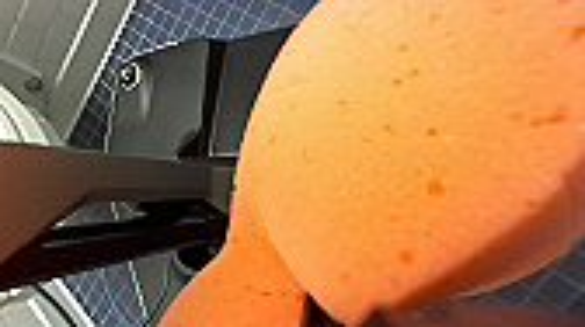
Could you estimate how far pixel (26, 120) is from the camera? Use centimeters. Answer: 57.2
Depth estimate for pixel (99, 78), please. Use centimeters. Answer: 105.9
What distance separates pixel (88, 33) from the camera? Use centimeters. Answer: 97.0
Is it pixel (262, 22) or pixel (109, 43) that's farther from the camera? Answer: pixel (109, 43)
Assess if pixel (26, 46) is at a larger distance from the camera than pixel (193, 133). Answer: Yes
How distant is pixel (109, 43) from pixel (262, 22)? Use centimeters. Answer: 58.8
